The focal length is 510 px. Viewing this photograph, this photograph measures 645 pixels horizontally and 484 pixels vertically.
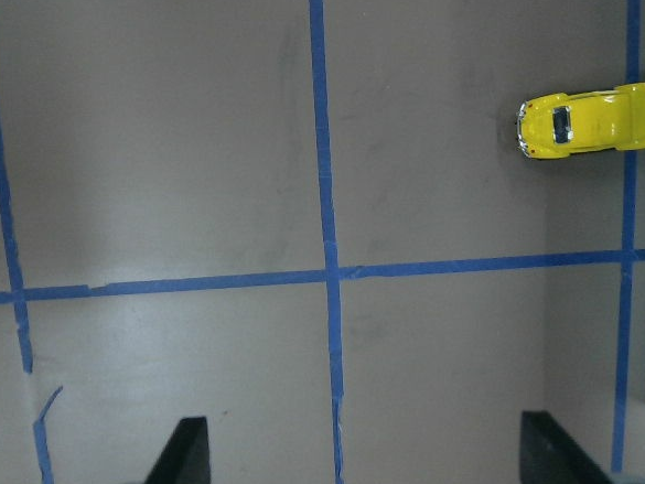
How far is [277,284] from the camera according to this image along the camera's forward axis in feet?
1.34

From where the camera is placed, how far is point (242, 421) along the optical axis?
0.43 metres

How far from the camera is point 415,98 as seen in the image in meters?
0.39

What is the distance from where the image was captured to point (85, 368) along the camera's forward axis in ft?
1.36

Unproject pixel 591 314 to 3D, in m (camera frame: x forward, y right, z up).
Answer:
(0.419, 0.220, -0.060)

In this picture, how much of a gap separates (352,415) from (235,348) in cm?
11.2

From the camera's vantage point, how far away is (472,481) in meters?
0.44

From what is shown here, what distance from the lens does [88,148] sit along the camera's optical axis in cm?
38.5

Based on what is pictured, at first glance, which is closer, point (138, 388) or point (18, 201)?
point (18, 201)

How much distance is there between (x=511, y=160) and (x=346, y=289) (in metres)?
0.16

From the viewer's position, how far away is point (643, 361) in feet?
1.40

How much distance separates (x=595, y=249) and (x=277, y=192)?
0.26m

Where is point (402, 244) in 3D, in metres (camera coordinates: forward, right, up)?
(0.404, 0.063, -0.002)

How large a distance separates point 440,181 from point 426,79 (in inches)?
3.02

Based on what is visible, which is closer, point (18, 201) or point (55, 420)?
point (18, 201)

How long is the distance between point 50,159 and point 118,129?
0.187ft

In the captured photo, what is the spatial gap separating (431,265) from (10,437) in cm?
37.5

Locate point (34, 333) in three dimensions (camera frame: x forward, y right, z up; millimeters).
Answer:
(409, -230, -73)

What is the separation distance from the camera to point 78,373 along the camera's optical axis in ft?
1.36

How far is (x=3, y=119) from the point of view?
0.38m

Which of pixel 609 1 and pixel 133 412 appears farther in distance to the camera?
pixel 133 412
